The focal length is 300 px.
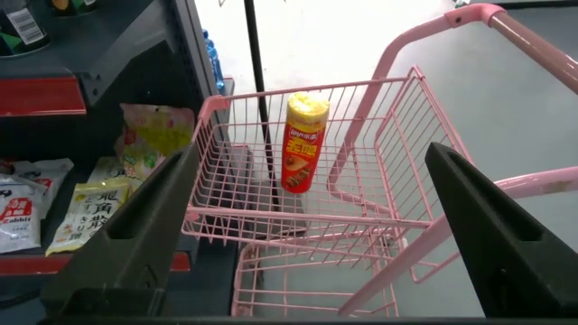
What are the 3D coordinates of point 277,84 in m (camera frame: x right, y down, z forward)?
(-0.061, -0.535, 2.034)

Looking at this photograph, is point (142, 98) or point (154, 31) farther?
point (142, 98)

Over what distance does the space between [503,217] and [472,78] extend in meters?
2.238

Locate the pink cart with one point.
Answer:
(361, 181)

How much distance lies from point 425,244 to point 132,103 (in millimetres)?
631

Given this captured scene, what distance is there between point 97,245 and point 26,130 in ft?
2.838

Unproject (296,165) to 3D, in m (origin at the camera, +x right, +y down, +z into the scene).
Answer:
(0.018, 0.006, 0.545)

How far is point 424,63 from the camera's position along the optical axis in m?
2.054

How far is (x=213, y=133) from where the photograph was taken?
2.116ft

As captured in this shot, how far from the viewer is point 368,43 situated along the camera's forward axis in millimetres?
2328

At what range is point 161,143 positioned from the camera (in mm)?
648

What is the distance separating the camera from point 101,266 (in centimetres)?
6.8

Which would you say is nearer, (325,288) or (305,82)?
(325,288)

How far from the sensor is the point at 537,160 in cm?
146.8

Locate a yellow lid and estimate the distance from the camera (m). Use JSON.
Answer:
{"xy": [309, 108], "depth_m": 0.463}

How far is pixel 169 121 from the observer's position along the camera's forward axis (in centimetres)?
63.4

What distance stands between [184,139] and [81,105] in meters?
0.326

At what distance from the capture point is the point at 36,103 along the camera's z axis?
1.032 ft
